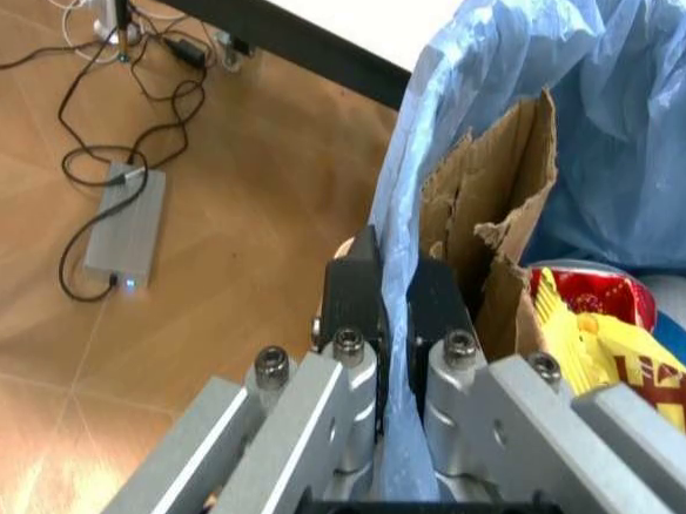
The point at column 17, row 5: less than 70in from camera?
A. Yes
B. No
A
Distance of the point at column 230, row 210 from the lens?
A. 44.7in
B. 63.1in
A
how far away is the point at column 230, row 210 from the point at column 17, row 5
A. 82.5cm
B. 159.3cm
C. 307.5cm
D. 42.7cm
A
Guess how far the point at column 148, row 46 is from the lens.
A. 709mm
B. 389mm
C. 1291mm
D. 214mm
C
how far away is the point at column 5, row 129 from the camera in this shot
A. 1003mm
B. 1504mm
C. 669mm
A
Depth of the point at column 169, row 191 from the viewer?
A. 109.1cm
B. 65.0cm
A
